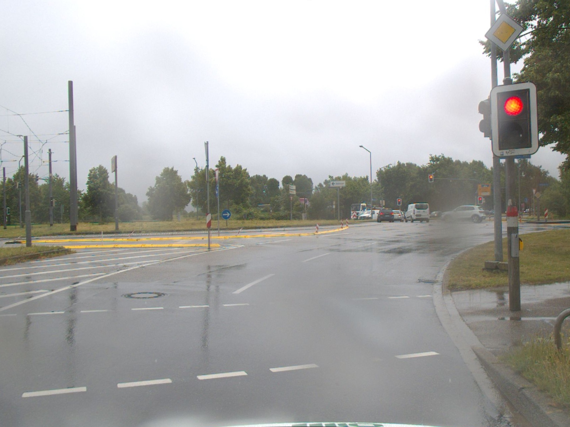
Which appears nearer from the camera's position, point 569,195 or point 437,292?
point 437,292

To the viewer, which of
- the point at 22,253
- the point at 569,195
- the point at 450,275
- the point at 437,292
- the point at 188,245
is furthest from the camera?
the point at 569,195

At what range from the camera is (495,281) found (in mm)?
10898

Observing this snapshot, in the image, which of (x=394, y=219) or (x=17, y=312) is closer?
(x=17, y=312)

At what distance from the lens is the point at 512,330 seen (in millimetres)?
7074

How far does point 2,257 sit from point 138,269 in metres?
3.98

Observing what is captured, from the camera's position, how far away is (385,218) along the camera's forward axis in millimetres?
69073

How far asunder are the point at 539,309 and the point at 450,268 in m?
4.84

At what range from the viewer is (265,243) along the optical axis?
23.3 meters

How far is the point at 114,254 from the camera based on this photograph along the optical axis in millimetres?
18661

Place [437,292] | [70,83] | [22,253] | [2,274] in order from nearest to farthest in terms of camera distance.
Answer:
[437,292]
[2,274]
[22,253]
[70,83]

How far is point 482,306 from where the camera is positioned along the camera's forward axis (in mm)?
8686

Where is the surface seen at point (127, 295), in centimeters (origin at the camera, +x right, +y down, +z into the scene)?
(-271, 134, 1000)

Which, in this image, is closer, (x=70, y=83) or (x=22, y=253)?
(x=22, y=253)

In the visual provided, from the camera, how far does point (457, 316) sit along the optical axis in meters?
8.13

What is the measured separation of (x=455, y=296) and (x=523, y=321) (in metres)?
2.17

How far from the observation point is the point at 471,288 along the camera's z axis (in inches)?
418

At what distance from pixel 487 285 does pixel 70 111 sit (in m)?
30.0

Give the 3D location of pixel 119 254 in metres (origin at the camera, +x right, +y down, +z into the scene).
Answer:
(-5.29, 1.24, 18.63)

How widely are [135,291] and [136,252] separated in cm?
912

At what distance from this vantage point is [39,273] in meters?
13.5

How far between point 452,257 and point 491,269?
4546 mm

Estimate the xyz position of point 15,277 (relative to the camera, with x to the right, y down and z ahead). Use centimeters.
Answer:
(-582, 133, 1267)
